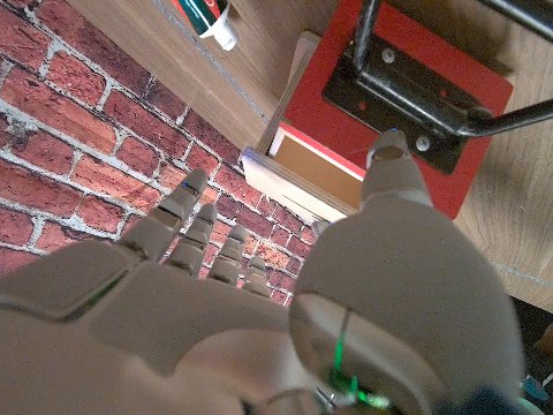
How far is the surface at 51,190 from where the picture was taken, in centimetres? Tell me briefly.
In camera coordinates, the surface at 51,190 has a depth of 45.2 cm.

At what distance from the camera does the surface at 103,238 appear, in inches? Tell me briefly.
The surface at 103,238 sits 20.8 in from the camera.

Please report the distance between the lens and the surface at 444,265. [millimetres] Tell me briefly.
The range from the camera to the surface at 444,265 is 49 mm.

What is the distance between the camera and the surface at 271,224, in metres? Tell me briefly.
The surface at 271,224 appears at a camera distance of 0.900 m.

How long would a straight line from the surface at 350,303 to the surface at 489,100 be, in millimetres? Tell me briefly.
The straight-line distance between the surface at 350,303 and the surface at 489,100 is 174 mm.

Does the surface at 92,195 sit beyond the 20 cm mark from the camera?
yes

